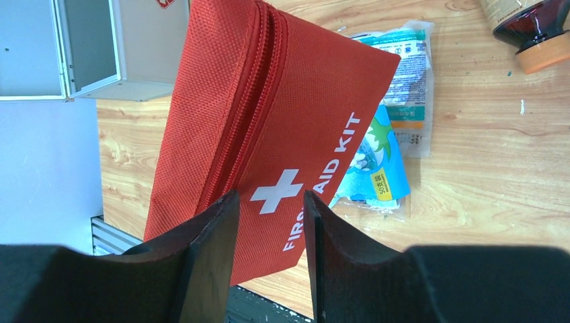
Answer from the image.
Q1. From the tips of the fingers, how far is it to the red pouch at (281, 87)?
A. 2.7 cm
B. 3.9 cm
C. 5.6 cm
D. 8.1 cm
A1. C.

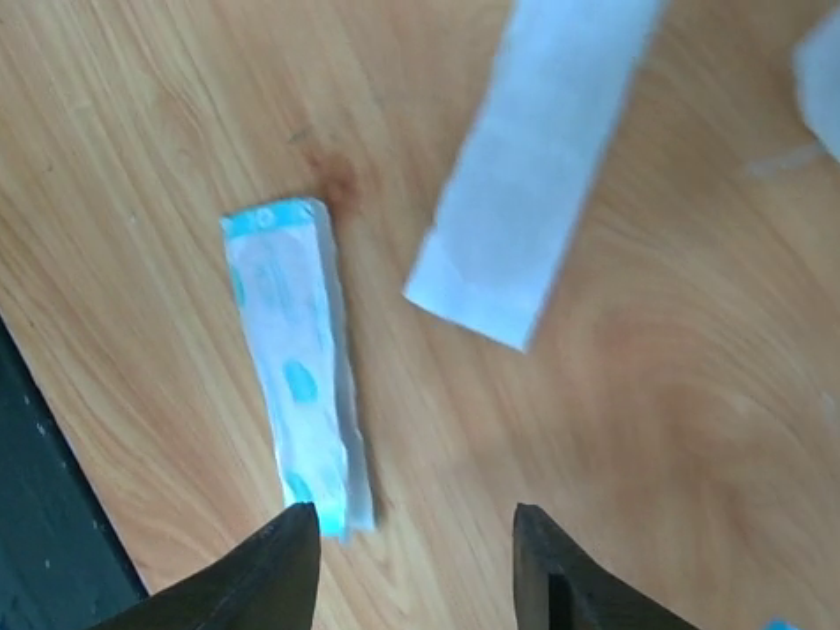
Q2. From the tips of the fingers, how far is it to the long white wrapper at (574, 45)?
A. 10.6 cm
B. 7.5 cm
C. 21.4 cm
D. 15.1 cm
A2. A.

